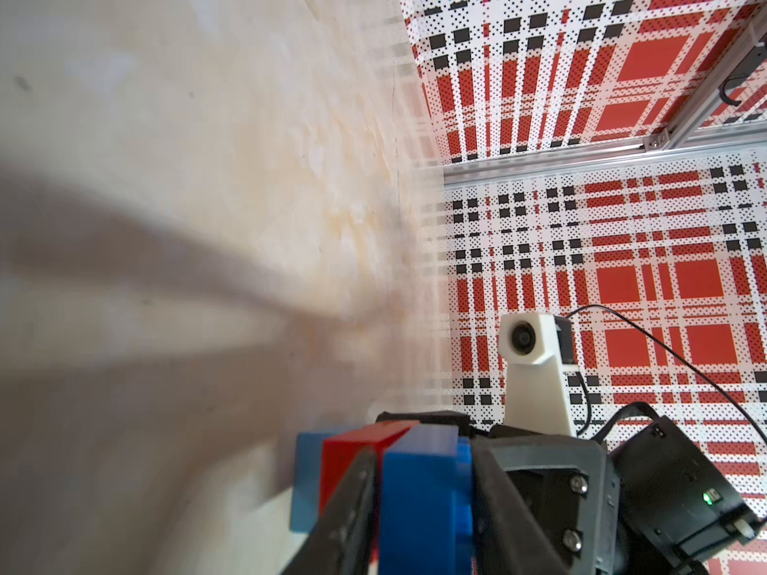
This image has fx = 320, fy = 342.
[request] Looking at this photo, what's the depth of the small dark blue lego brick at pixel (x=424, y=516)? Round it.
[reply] around 7 cm
